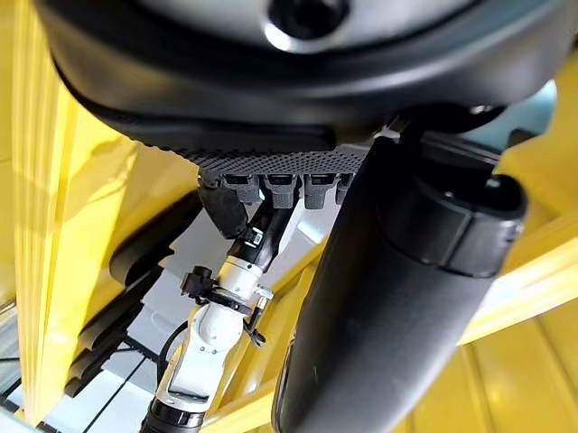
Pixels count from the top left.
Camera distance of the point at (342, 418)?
3.0 in
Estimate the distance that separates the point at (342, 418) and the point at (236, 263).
10.3 in
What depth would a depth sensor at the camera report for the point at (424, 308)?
2.3 in
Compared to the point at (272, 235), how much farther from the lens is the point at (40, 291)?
3.4 in
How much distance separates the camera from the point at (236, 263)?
12.7 in
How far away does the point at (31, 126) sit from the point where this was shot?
9.8 in
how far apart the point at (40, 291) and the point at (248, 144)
21.2 in
